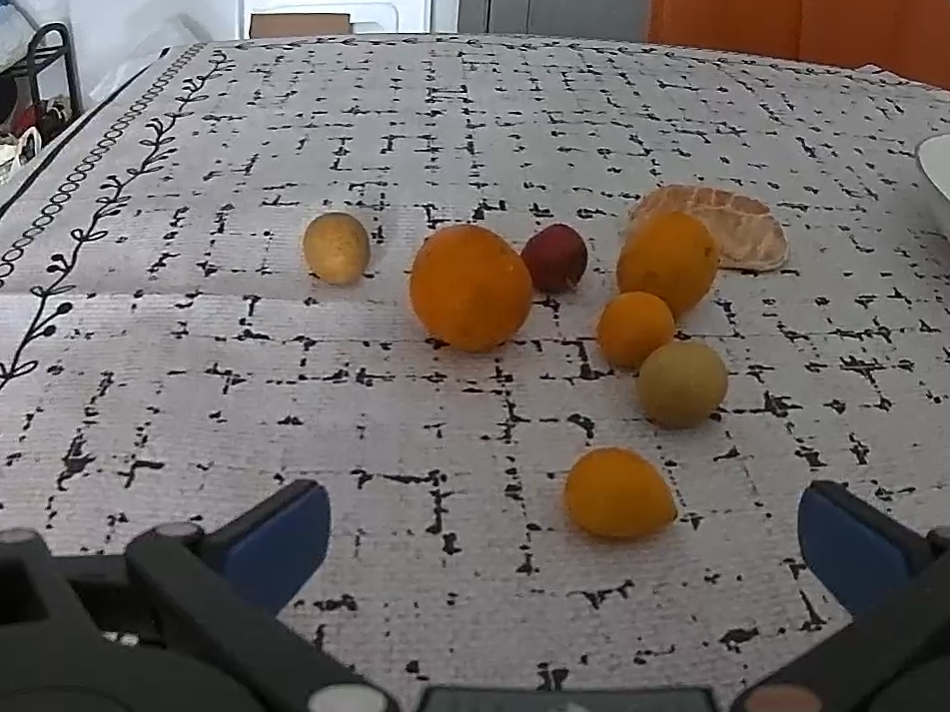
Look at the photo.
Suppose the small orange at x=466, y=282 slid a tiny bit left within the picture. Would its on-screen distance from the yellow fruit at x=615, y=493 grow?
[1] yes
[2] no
1

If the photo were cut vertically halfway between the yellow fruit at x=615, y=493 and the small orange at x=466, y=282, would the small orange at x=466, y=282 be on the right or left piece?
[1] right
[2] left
2

